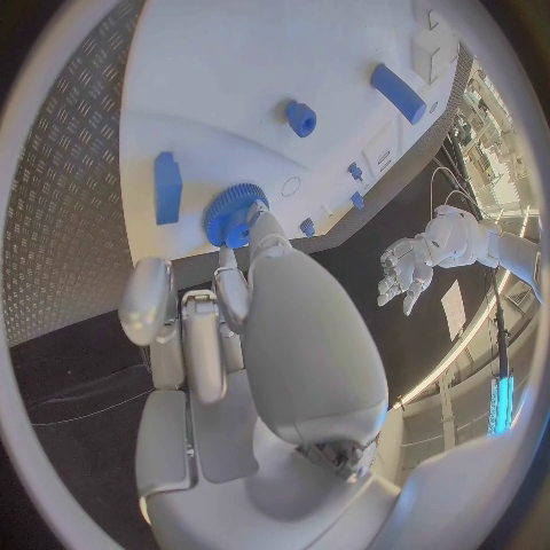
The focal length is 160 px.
Depth check: is point (339, 154) in front of point (308, 152) from the camera's point of view?
no
Can you tell if point (289, 207) is more than 30 cm away from the camera?
no
Point (369, 291) or point (174, 229): which one is farther away from the camera?
Point (369, 291) is further.
i need the depth for point (150, 234)
A rough figure will do.
About 9 cm from the camera.
